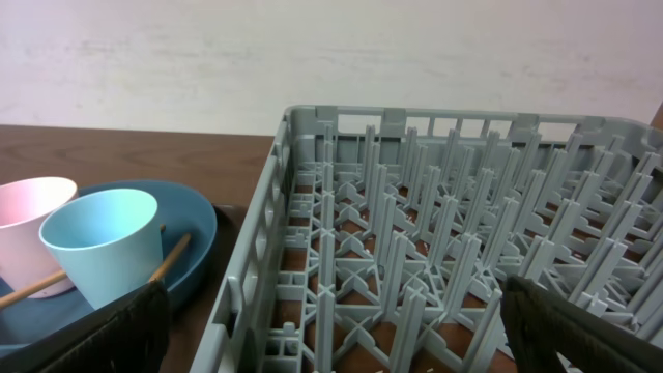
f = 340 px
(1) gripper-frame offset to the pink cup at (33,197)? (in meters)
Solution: 0.261 m to the left; 0.061 m down; 0.189 m forward
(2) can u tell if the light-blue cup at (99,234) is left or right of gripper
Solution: left
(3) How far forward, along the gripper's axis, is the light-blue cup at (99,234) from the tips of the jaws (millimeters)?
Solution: roughly 166 mm
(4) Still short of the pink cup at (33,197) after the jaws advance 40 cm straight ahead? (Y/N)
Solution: N
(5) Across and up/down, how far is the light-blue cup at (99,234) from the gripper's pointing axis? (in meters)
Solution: 0.194 m to the left; 0.084 m down
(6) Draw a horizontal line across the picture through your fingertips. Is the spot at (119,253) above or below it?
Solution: above
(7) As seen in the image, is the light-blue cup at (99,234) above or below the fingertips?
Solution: above
